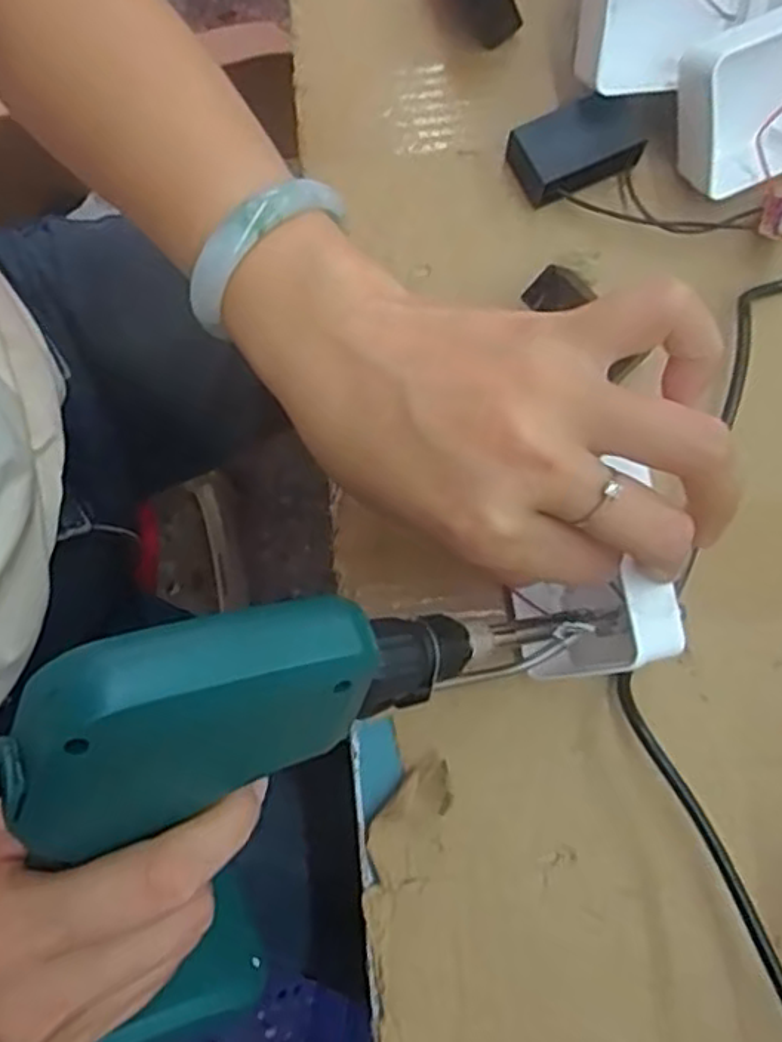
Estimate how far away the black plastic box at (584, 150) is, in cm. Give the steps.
Opposite edges: (512, 174), (643, 117)
Real size ≈ 5.9 cm
Apparent size = sqrt((643 - 512)^2 + (174 - 117)^2) = 143 px
Focal length ≈ 830 px
Depth = focal length * real size / apparent size = 830 * 5.9 / 143 = 34.2 cm
